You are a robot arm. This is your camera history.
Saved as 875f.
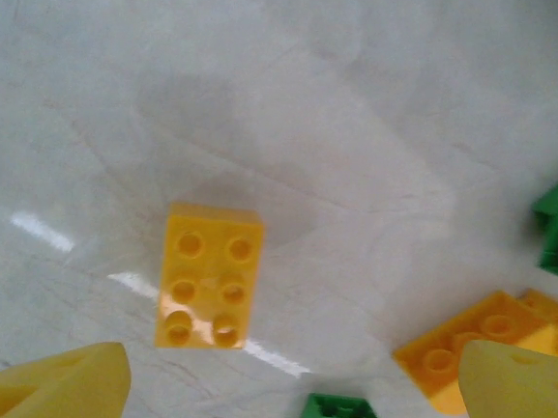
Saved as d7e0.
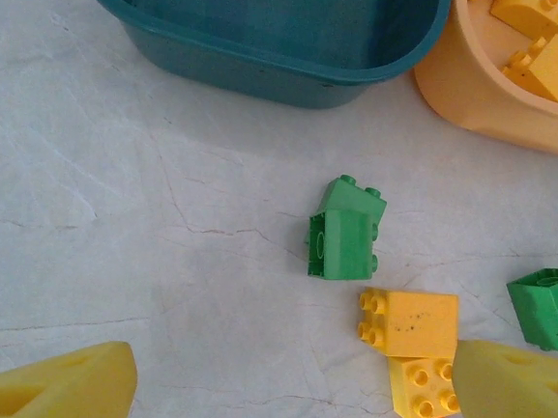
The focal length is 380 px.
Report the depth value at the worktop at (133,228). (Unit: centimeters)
Estimated at 19.7 cm.
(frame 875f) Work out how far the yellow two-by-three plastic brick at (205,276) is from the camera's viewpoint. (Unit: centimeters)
Looks like 12.6 cm.
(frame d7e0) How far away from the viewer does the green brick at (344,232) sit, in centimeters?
The green brick at (344,232) sits about 17.1 cm away.
